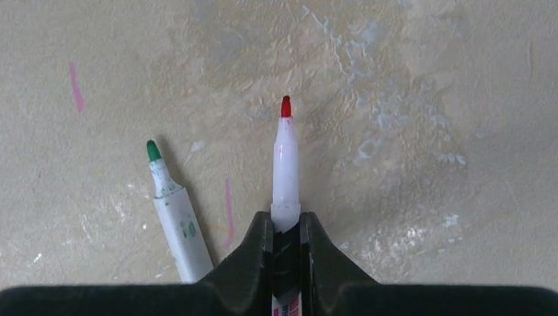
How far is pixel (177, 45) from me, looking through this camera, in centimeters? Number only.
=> 14
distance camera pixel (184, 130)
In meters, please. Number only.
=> 0.15
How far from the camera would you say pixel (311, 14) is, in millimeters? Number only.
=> 141
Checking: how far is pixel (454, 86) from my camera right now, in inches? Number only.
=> 6
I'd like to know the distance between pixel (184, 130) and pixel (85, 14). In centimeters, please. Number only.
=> 5
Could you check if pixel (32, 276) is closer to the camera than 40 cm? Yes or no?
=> Yes.
